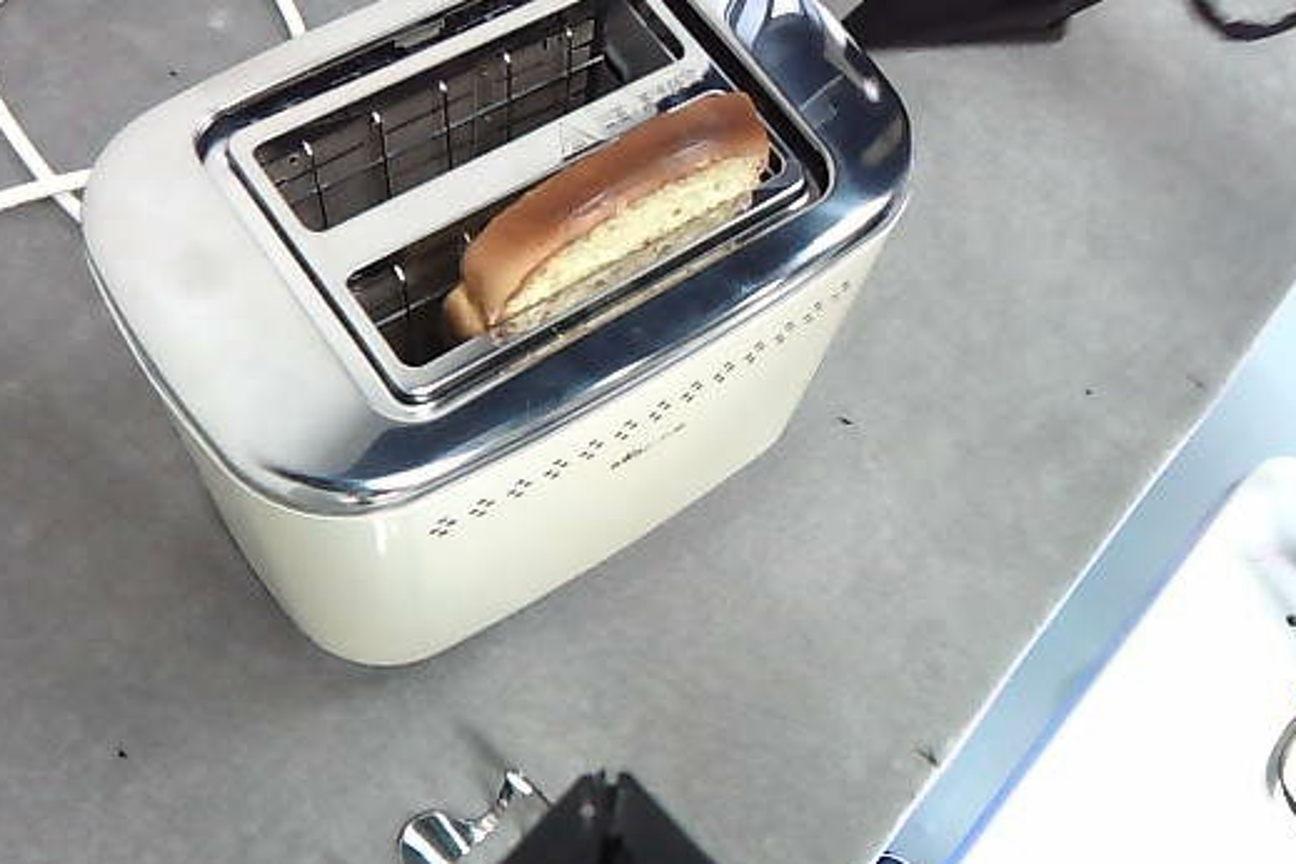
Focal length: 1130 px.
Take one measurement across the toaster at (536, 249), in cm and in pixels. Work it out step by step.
Real size ≈ 25.3 cm
Edge pixels: (184, 441), (873, 67)
Size in pixels = √((873 - 184)² + (441 - 67)²) = 784 px
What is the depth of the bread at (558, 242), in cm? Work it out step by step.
Real size ≈ 10.5 cm
Edge pixels: (445, 305), (763, 128)
Size in pixels = √((763 - 445)² + (305 - 128)²) = 364 px
Distance = focal length × real size / size in pixels = 1130 × 10.5 / 364 = 32.6 cm
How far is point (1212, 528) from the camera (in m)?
0.55
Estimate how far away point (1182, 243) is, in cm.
59.9
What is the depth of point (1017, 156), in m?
0.61
